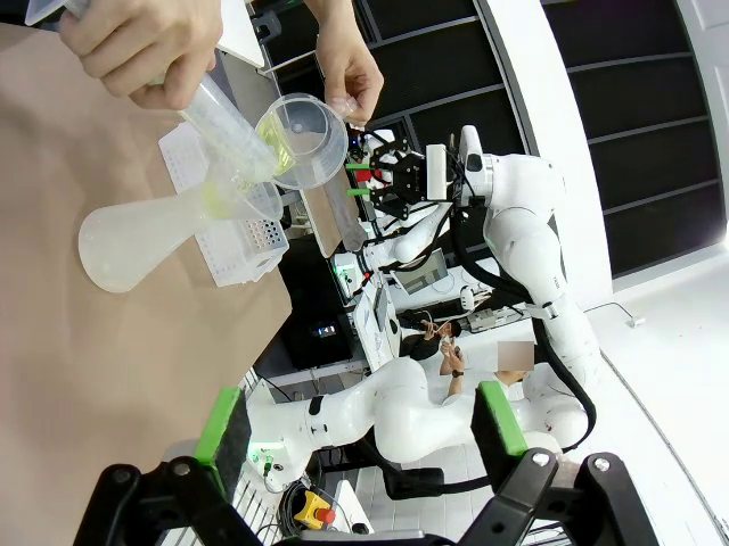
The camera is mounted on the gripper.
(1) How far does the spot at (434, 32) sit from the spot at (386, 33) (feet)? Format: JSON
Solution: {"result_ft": 1.9}
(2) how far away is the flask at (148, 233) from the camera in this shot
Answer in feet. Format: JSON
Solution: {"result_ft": 1.3}
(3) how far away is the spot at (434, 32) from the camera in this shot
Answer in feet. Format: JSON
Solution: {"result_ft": 13.7}
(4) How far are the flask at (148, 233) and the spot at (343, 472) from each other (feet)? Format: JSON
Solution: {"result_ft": 10.1}
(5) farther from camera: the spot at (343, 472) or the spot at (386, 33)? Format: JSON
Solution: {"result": "spot at (386, 33)"}
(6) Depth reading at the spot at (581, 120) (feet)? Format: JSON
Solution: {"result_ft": 13.3}
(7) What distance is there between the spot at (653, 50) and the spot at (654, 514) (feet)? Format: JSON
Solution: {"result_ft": 16.6}
